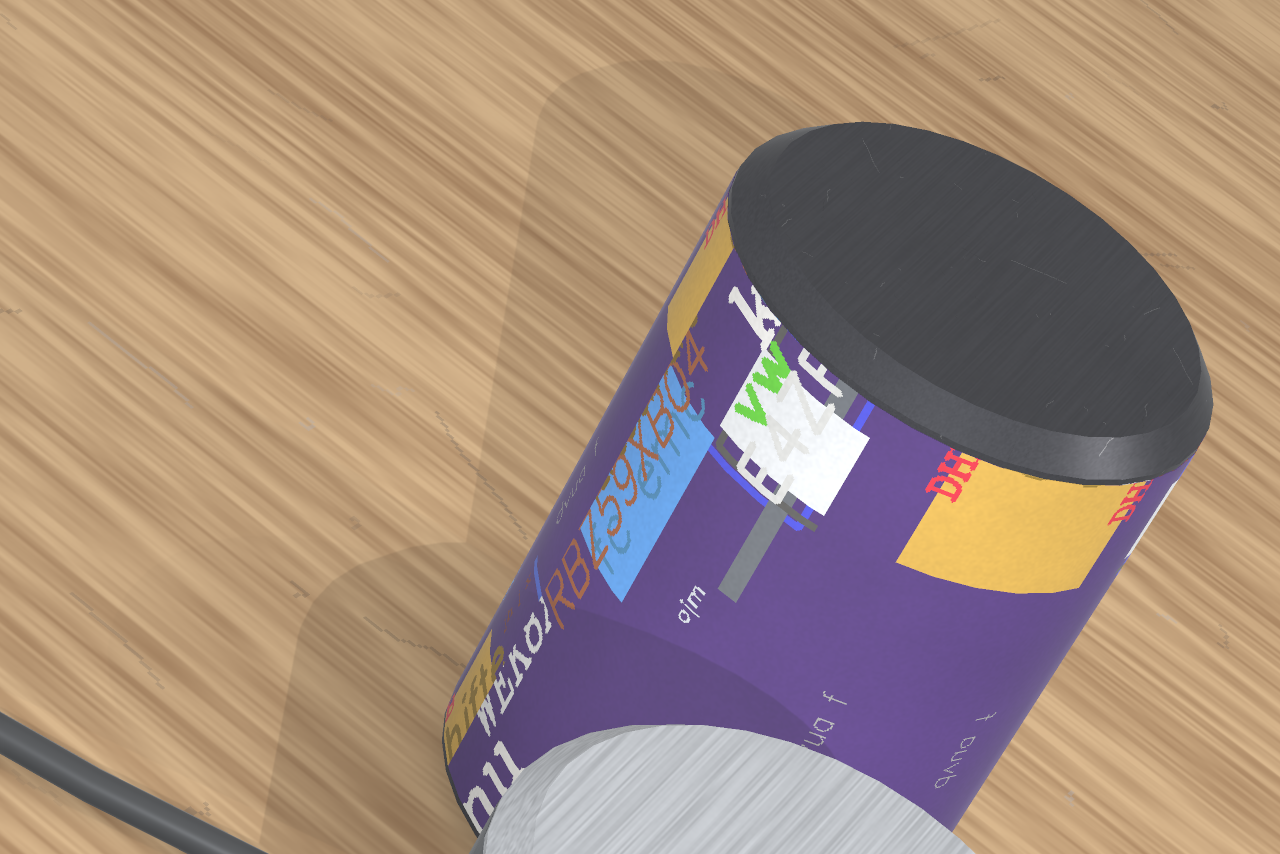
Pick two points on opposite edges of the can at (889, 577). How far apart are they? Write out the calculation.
True size ≈ 7.3 cm
Edge pixels: (600, 420), (1056, 669)
Size in pixels = √((1056 - 600)² + (669 - 420)²) = 520 px
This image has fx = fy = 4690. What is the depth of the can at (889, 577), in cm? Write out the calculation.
Depth = focal length · true size / size in pixels = 4690 · 7.3 / 520 = 65.8 cm
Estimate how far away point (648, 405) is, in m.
0.646
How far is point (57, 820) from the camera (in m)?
0.648
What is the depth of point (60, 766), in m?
0.650
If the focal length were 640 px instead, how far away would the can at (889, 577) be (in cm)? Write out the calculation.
Depth = focal length · true size / size in pixels = 640 · 7.3 / 520 = 9.0 cm
